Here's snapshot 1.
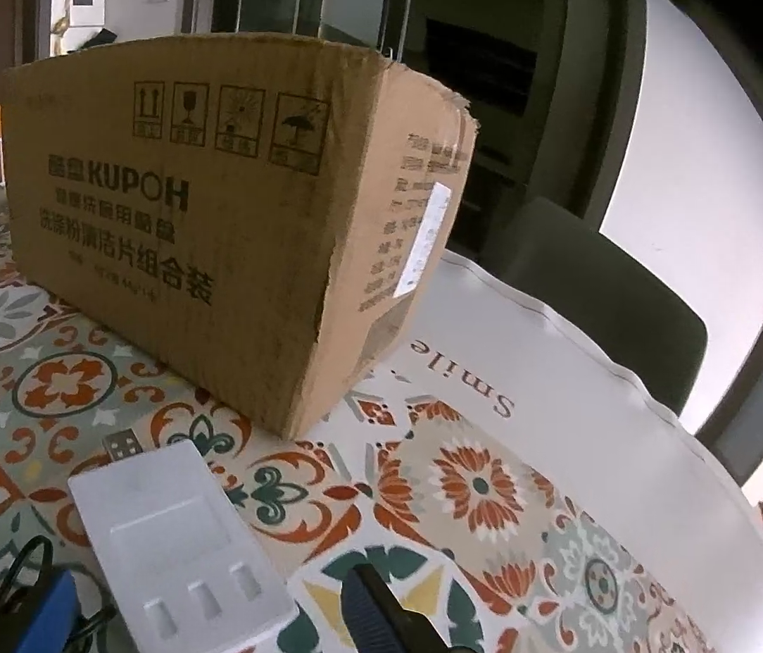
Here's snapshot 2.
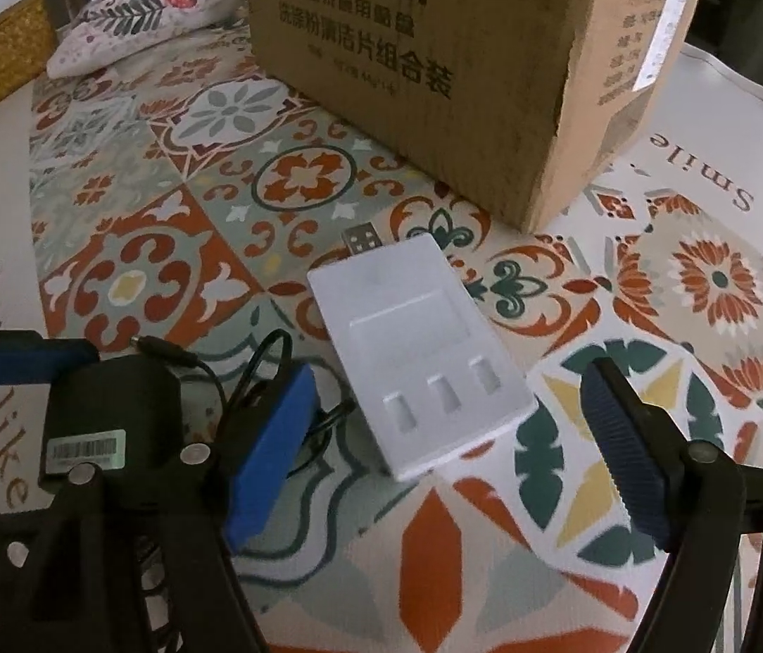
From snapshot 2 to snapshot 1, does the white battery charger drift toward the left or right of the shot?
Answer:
Left.
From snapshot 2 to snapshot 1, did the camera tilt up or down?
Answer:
Up.
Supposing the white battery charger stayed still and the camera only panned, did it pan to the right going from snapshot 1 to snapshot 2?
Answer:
No.
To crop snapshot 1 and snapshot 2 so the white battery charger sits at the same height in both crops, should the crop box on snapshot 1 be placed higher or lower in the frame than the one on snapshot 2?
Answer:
Lower.
